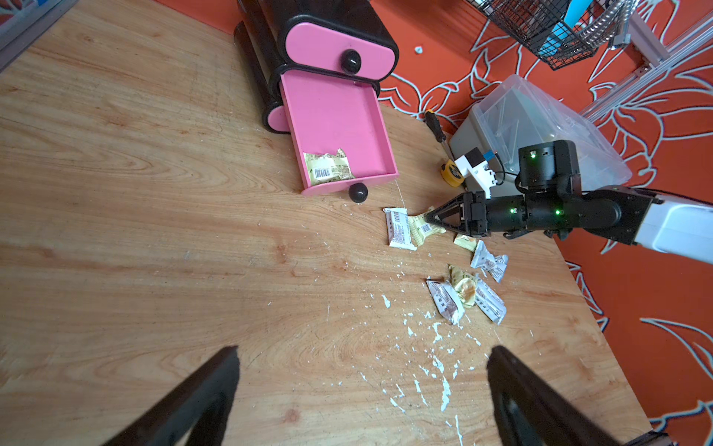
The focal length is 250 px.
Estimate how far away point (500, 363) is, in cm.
8.7
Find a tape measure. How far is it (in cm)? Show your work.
Location: (451, 175)
Edges: (444, 163), (459, 185)
Size in the image = sqrt((459 - 444)**2 + (185 - 163)**2) = 27 px
Physical size ~ 6.1 cm
Depth = focal length * physical size / size in the image = 250 * 6.1 / 27 = 56.5 cm
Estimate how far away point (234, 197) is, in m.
0.334
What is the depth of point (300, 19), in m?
0.294
